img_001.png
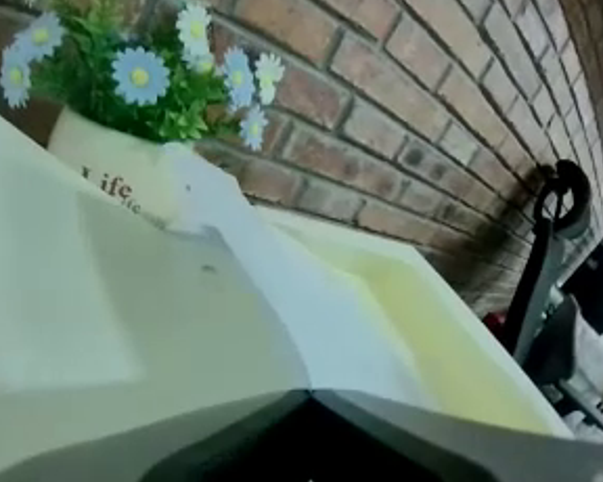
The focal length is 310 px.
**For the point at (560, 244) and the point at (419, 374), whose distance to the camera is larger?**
The point at (560, 244), I'd say.

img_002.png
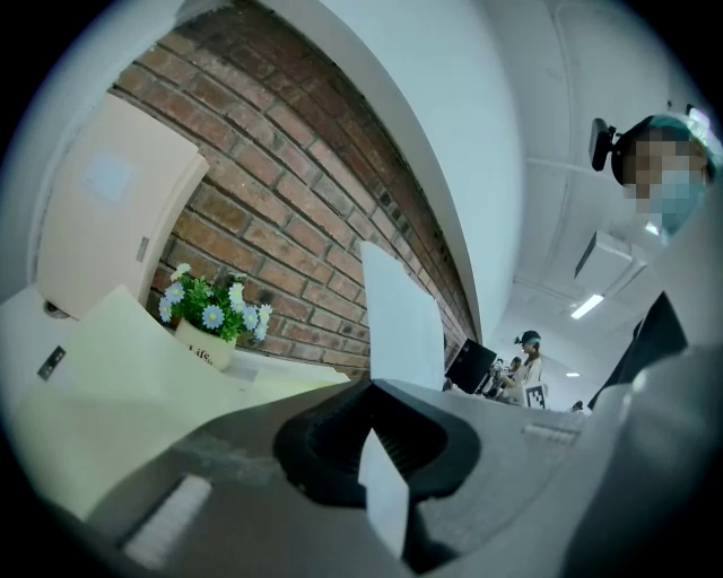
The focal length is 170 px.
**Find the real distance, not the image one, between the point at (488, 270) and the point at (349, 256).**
97.9 cm

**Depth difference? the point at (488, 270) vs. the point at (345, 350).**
Depth difference is 37.1 cm.

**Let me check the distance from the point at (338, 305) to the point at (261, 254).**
Somewhere around 25.9 cm.

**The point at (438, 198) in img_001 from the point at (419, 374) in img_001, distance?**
Looks like 37.3 cm.

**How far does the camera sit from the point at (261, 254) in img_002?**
Roughly 32.8 cm from the viewpoint.

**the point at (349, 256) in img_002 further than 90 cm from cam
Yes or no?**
no

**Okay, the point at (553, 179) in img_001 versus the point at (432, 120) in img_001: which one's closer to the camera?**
The point at (432, 120) in img_001 is in front.

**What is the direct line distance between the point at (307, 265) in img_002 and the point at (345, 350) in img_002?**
About 34.5 cm.

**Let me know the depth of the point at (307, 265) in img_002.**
It's roughly 40.5 cm from the lens.

